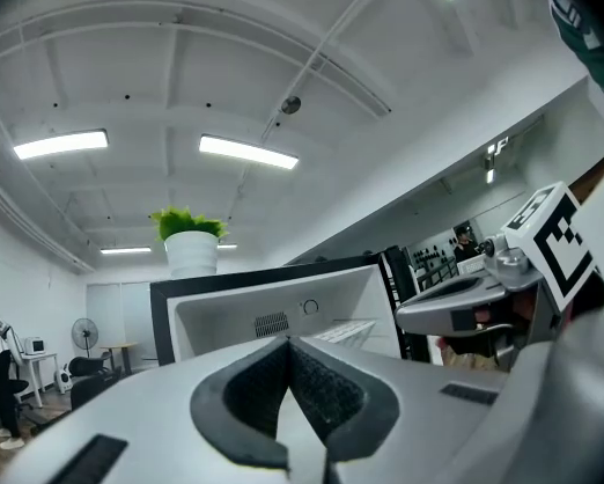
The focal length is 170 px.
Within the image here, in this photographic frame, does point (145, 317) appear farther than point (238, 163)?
Yes

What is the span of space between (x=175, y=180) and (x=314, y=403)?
3.816 m

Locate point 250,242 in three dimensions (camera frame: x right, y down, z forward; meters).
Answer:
(-1.790, 0.011, 5.902)

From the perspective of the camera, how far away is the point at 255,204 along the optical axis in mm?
4319

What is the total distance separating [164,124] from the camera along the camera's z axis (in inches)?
69.12

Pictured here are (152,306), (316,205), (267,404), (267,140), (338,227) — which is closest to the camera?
(267,404)

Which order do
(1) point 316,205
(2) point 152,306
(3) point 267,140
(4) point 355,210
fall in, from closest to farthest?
(2) point 152,306, (3) point 267,140, (4) point 355,210, (1) point 316,205

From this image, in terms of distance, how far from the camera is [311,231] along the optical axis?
13.125ft

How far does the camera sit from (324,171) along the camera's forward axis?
349.4cm

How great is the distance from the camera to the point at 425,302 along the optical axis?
14.3cm

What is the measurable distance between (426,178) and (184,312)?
2830 millimetres

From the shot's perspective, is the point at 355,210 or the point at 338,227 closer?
the point at 355,210

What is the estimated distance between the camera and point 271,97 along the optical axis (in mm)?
1994

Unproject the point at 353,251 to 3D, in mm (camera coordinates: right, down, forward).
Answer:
(1591, 295, 5329)

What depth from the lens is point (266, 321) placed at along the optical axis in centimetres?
40.5

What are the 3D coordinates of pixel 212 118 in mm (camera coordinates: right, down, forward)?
(-1215, -1767, 1997)

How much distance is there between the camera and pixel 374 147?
2.629m

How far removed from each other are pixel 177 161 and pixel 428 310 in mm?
3490

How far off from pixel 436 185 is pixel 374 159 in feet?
10.075

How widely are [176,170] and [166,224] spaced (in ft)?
10.884

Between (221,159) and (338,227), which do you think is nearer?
(221,159)

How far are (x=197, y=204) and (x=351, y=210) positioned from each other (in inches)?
133.10

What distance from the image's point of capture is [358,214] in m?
3.041
